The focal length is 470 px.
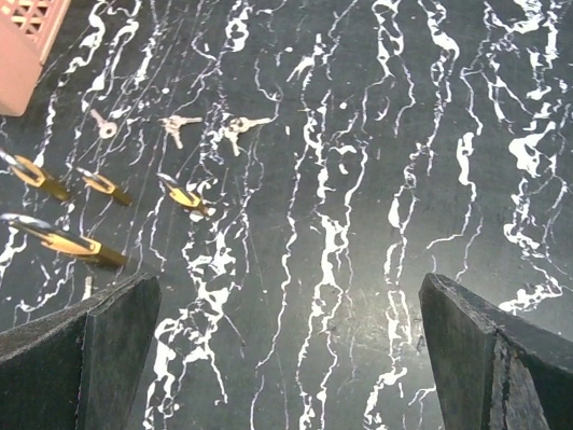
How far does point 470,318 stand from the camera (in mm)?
100

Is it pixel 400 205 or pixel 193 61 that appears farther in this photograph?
pixel 193 61

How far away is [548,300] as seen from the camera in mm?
365

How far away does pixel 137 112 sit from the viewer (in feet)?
1.64

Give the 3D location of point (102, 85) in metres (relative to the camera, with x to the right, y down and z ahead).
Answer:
(-0.198, -0.139, 0.519)

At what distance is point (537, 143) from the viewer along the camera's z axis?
410 mm

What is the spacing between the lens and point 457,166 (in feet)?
1.37

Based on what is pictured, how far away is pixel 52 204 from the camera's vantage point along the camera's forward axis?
1.577 ft

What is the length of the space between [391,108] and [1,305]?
417 mm

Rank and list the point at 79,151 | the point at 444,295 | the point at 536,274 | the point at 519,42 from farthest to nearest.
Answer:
1. the point at 79,151
2. the point at 519,42
3. the point at 536,274
4. the point at 444,295

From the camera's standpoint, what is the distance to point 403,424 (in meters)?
0.35

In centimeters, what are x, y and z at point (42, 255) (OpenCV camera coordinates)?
(-23.5, 4.0, 46.2)

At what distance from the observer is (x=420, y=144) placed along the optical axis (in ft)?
1.41

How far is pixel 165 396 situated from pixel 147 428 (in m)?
0.03

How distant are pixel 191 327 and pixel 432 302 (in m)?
0.32

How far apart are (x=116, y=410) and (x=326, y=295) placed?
29.9cm

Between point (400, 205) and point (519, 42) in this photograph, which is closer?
point (400, 205)

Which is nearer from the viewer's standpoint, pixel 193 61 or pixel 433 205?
pixel 433 205

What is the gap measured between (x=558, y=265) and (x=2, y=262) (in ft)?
1.68

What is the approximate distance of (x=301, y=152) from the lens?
0.45 m

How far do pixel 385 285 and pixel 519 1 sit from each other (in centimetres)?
32.2

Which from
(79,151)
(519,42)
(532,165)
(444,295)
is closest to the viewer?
(444,295)

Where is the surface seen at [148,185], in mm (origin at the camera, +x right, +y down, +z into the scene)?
(-135, -28, 468)
